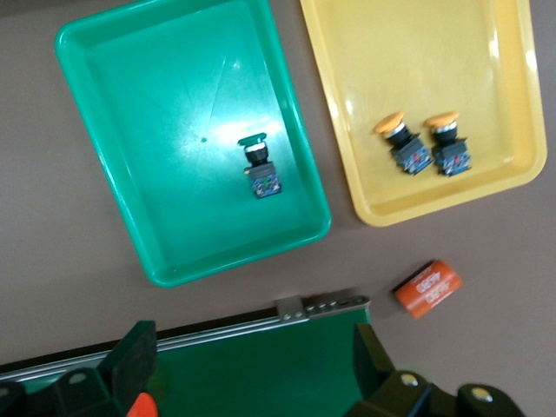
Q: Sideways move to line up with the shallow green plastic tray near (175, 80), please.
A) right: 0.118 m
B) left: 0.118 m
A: B
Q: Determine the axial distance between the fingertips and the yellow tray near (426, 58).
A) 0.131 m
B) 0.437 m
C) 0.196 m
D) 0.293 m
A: D
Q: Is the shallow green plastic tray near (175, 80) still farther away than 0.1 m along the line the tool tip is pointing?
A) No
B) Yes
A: B
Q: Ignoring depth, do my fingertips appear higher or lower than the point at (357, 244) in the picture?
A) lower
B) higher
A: A
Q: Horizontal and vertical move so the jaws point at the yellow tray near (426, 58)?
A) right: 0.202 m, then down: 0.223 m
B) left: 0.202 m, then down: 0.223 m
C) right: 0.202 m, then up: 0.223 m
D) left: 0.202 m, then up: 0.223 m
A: C
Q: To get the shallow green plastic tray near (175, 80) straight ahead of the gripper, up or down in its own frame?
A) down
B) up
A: B
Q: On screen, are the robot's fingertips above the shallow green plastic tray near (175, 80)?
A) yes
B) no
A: B
